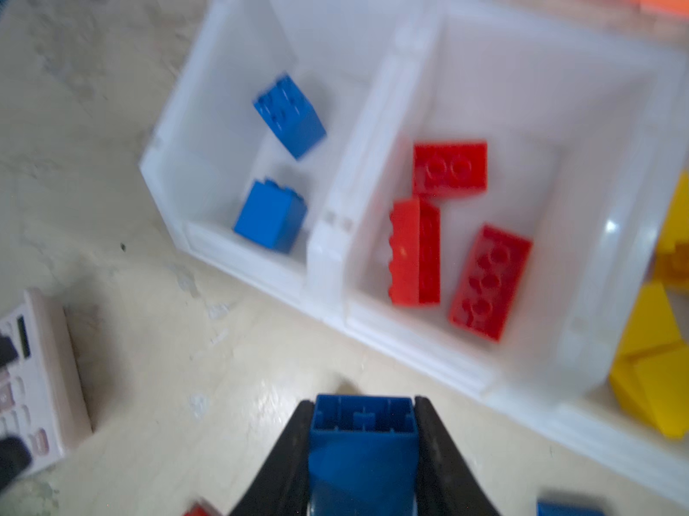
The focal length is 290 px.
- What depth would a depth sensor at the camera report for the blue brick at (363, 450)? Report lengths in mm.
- About 80 mm.
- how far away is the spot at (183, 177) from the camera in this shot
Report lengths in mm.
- About 194 mm.
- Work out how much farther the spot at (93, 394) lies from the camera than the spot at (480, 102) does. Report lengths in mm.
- About 72 mm.
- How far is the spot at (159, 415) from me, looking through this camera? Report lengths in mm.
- About 248 mm.
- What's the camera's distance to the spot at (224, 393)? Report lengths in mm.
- About 238 mm.
